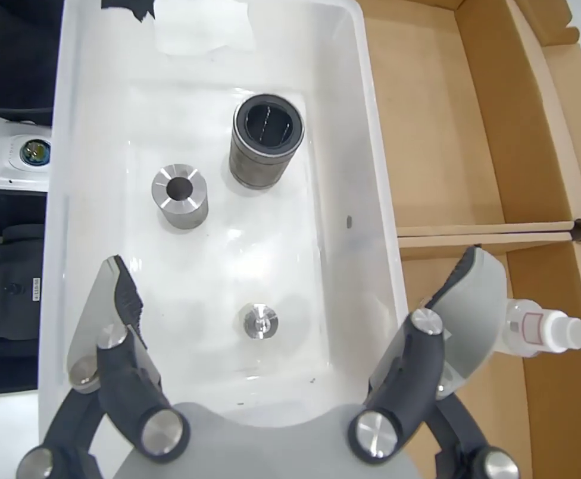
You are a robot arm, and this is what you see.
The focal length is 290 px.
When you look at this photo, can you tell me which of the two, the spot at (346, 415) or the spot at (366, 179), is positioned farther away from the camera that took it?
The spot at (366, 179)
Along the viewing direction, how far away is the spot at (372, 157)? No need to be exact. Say it as you would aloud.
Seven inches
Work out how far the spot at (243, 160) is from the camera's viewpoint. No need to be exact. Say it as you would aloud.
Eight inches
What's the range from the camera to the spot at (571, 460)? No need to be exact. Say it as you would aloud.
Ten inches
The spot at (444, 16) is it farther from camera than the spot at (149, 248)?
Yep
